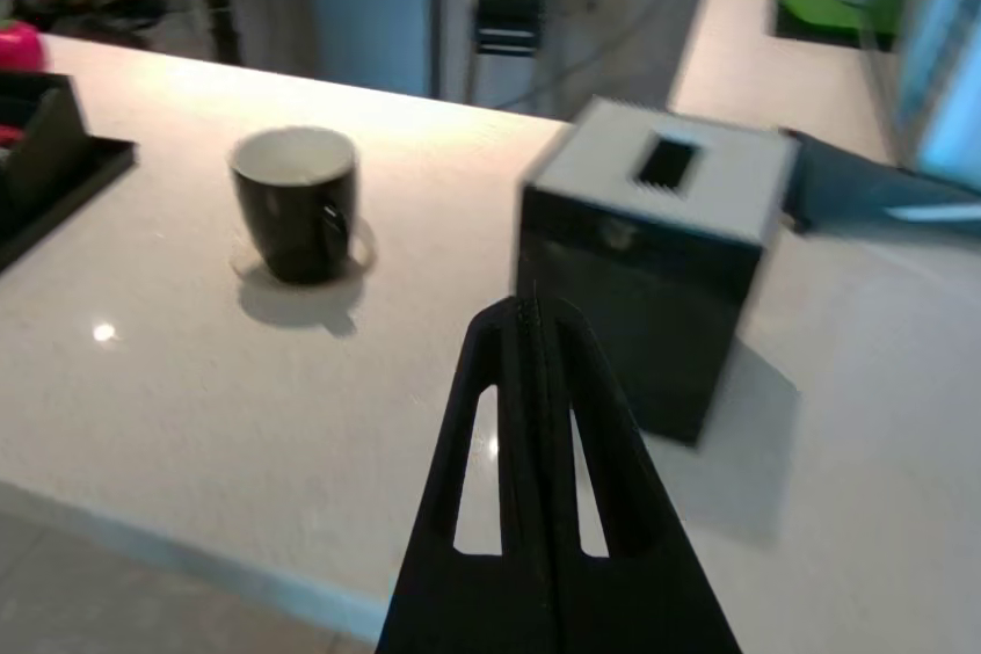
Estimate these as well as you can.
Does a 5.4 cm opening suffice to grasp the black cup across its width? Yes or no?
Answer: No.
